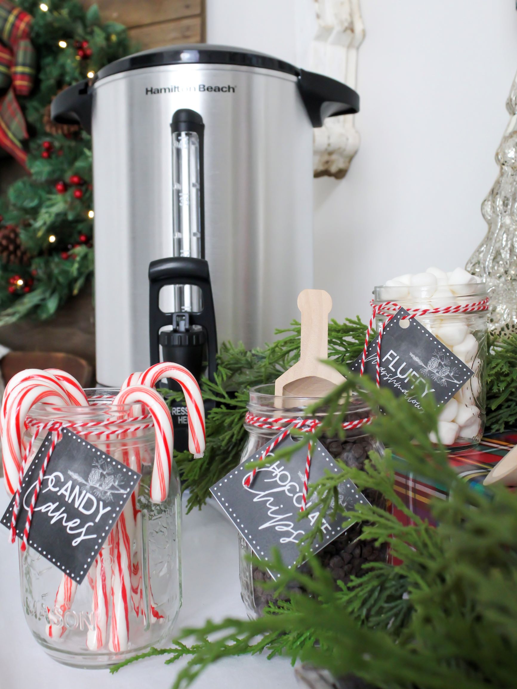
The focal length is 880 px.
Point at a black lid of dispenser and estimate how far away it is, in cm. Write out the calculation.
Pixel: (196, 58)
Edges: (98, 71), (297, 68)
Apparent size = √((297 - 98)² + (71 - 68)²) = 199 px
Physical size ≈ 20.3 cm
Depth = focal length · physical size / apparent size = 880 · 20.3 / 199 = 89.8 cm
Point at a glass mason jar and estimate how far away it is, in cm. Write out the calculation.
Pixel: (149, 545)
Edges: (99, 665), (116, 391)
Apparent size = √((116 - 99)² + (665 - 391)²) = 275 px
Physical size ≈ 17.9 cm
Depth = focal length · physical size / apparent size = 880 · 17.9 / 275 = 57.3 cm
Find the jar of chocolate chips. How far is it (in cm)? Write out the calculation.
Pixel: (344, 451)
Edges: (301, 590), (307, 397)
Apparent size = √((307 - 301)² + (590 - 397)²) = 193 px
Physical size ≈ 12.6 cm
Depth = focal length · physical size / apparent size = 880 · 12.6 / 193 = 57.5 cm
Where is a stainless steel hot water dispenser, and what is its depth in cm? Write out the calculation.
Pixel: (201, 188)
Edges: (145, 367), (228, 47)
Apparent size = √((228 - 145)² + (367 - 47)²) = 331 px
Physical size ≈ 34.7 cm
Depth = focal length · physical size / apparent size = 880 · 34.7 / 331 = 92.3 cm
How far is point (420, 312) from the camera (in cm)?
67.5
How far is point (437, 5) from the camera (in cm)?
117.4
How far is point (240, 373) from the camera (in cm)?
81.6
